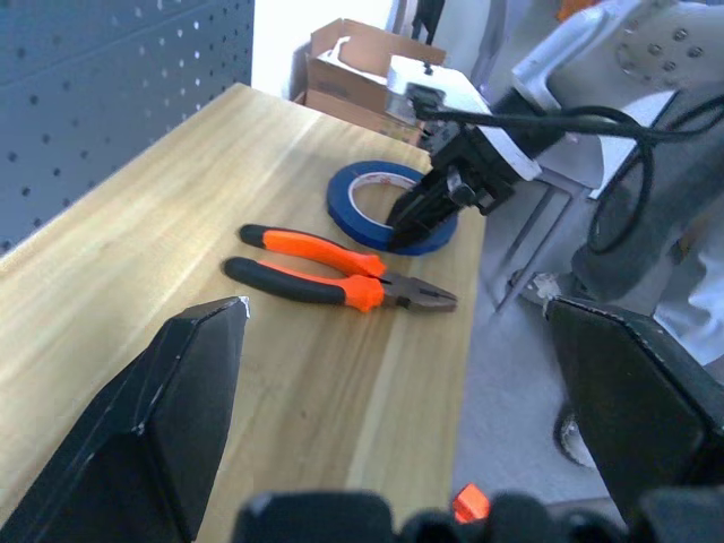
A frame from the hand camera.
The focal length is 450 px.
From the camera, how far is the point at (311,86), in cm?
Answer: 102.8 cm
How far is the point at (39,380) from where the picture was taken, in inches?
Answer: 9.1 in
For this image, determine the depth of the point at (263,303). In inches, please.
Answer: 11.6 in
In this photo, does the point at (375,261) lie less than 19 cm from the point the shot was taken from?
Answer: nope
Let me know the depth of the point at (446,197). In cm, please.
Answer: 31.3 cm
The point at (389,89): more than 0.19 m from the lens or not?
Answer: yep
